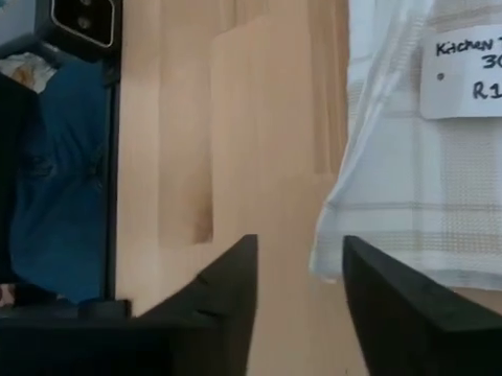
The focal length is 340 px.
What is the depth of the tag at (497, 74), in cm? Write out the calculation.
Physical size ≈ 3.8 cm
Edge pixels: (497, 24), (497, 116)
Size in pixels = 116 - 24 = 92 px
Depth = focal length · physical size / size in pixels = 340 · 3.8 / 92 = 14.0 cm
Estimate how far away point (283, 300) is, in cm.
17.2
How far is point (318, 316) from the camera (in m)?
0.162
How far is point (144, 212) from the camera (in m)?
0.233
